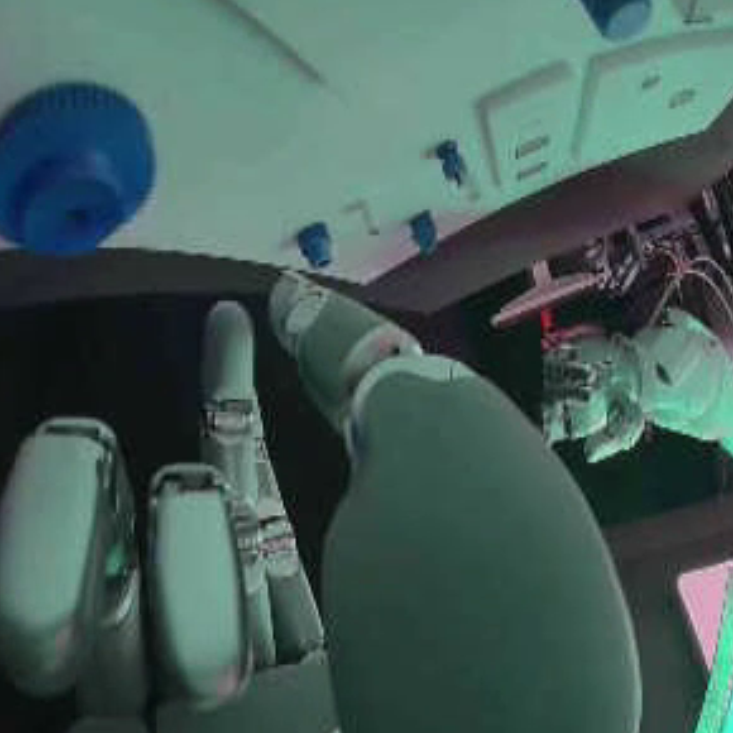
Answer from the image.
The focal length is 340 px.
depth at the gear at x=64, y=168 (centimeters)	7
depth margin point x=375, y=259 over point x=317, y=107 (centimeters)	20
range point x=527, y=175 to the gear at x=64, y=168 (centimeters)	27
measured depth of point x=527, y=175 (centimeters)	24
